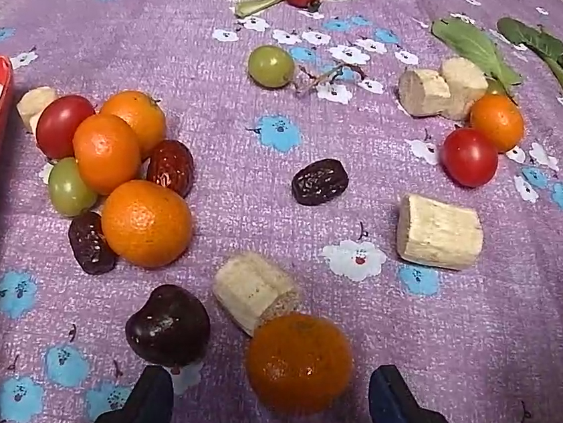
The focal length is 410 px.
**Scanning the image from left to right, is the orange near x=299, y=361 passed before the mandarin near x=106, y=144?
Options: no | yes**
no

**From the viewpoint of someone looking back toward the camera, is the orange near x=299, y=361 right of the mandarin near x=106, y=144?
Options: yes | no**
no

